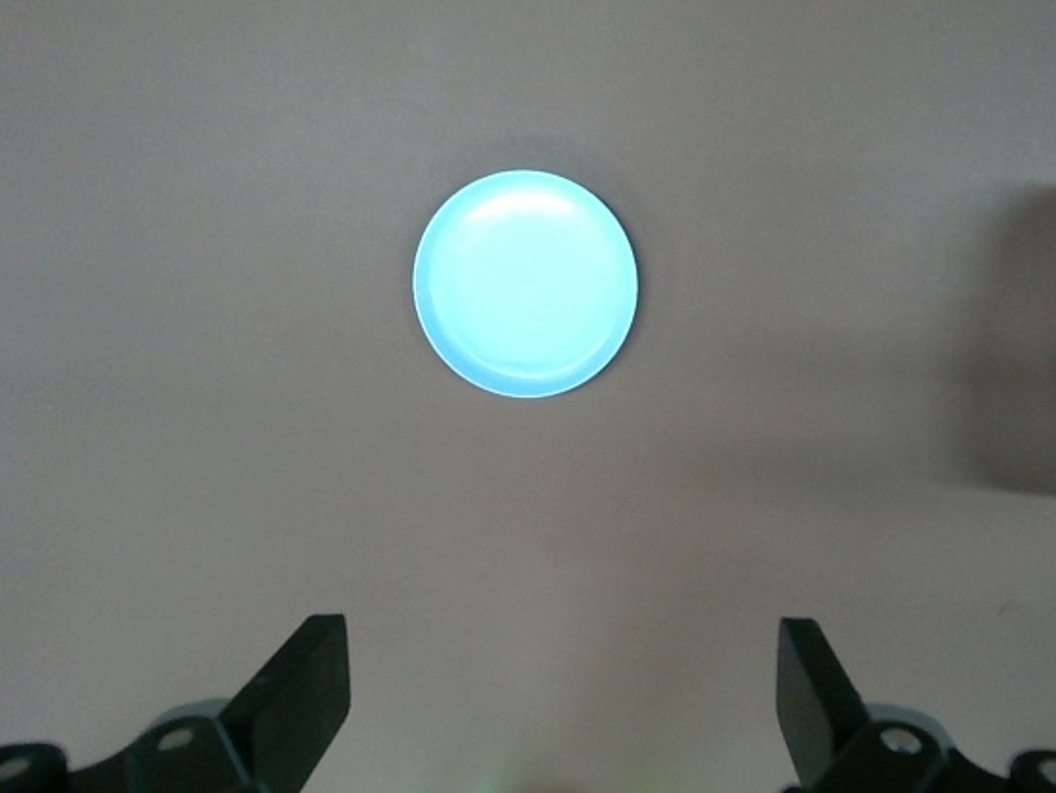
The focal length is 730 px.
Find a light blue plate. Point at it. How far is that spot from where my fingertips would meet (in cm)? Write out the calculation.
Where the fingertips would meet: at (562, 658), depth ~ 16.4 cm
Light blue plate: at (524, 262), depth ~ 60.4 cm
Forward = object depth - fingertip depth = 60.4 - 16.4 = 44.0 cm
Right of the fingertips ~ -5.9 cm
Down from the fingertips ~ -16.2 cm
Distance = sqrt(forward**2 + right**2 + down**2) = sqrt(44.0**2 + (-5.9)**2 + (-16.2)**2) = 47.3 cm
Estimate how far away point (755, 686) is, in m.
0.67
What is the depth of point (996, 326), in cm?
59.9
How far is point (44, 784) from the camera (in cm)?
9.6
